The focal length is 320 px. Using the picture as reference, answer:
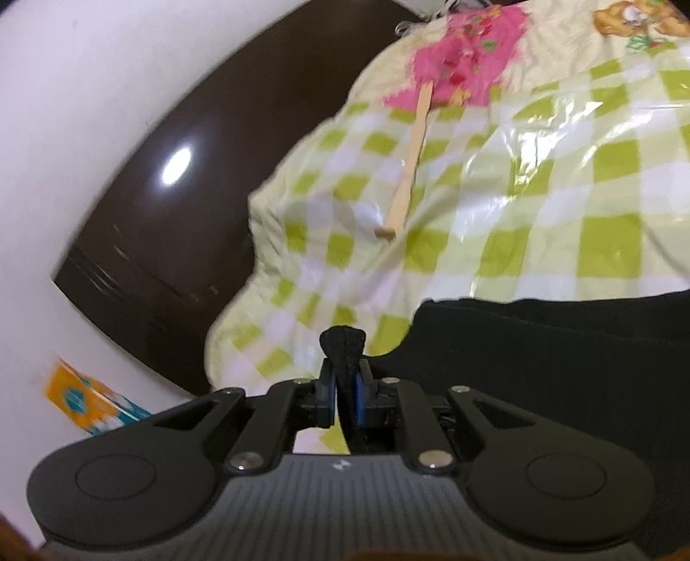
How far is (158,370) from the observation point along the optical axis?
25.95 inches

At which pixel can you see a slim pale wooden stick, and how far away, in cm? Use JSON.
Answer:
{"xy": [410, 166], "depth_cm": 48.8}

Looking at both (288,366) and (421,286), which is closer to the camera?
(421,286)

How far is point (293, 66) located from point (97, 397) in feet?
3.562

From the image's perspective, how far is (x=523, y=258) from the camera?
24.3cm

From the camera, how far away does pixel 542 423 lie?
0.208 ft

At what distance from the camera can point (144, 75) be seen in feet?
2.168

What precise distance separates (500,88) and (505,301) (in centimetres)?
40.1

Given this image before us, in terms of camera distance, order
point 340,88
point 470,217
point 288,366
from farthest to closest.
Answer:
point 340,88 → point 288,366 → point 470,217

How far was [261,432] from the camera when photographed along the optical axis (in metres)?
0.067

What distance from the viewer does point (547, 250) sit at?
0.224m

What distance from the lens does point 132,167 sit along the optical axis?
2.150 ft

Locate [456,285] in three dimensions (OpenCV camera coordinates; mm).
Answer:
(110, -5, 299)

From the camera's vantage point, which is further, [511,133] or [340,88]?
[340,88]

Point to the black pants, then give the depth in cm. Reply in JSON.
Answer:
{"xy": [560, 367], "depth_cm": 15.6}

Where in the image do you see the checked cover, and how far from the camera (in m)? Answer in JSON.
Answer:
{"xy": [538, 194], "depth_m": 0.269}

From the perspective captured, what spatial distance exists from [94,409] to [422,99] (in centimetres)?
110.6

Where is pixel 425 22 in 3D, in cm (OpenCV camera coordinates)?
(32.0, -103.8, 88.0)

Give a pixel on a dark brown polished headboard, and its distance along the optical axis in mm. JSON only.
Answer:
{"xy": [181, 202], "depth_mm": 681}

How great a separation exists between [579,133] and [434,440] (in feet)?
1.195

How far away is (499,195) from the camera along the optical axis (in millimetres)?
313
